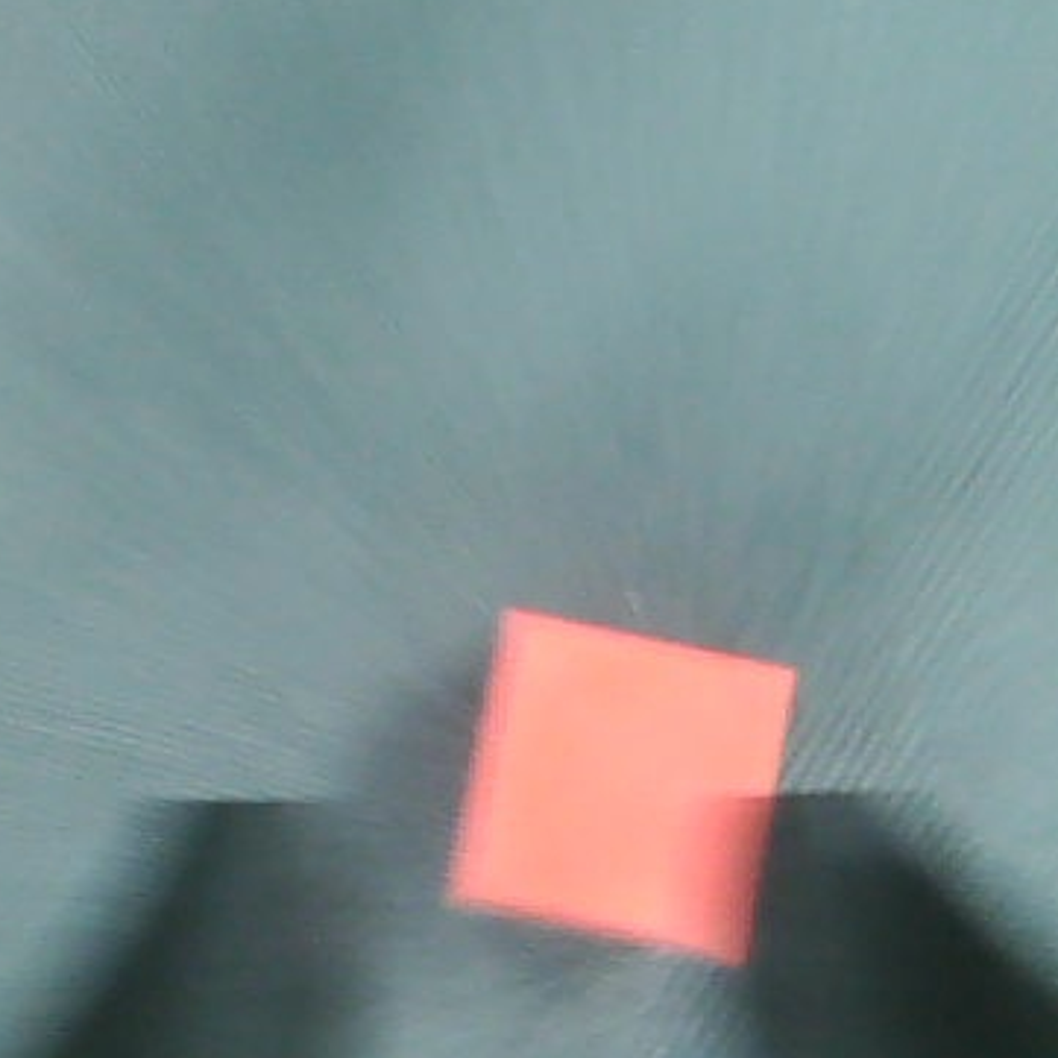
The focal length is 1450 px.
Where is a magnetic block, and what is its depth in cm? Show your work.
Pixel: (628, 751)
Endpoints: (595, 929), (655, 639)
Apparent size = sqrt((655 - 595)^2 + (929 - 639)^2) = 296 px
True size ≈ 3.6 cm
Distance = focal length * true size / apparent size = 1450 * 3.6 / 296 = 17.6 cm
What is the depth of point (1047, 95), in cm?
22.9
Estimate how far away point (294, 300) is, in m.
0.22
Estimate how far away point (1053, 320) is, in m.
0.22
